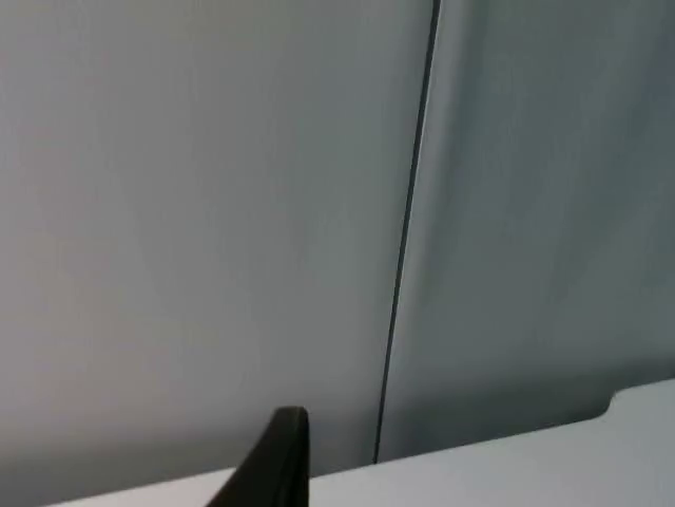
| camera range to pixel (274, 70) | 43 cm. |
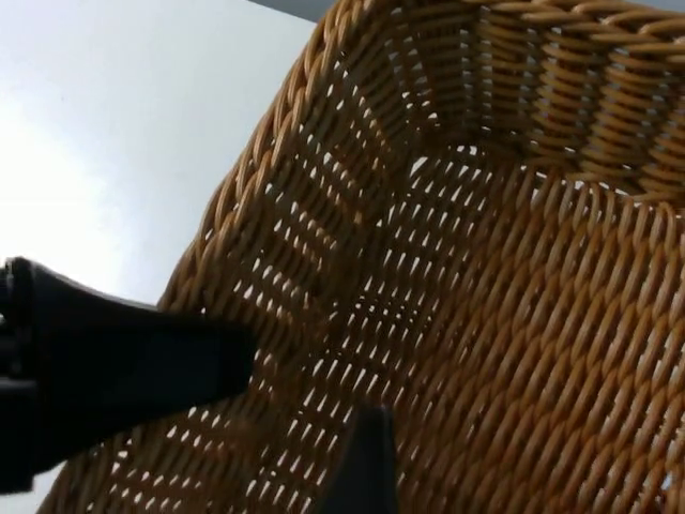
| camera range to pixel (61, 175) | 49 cm. |
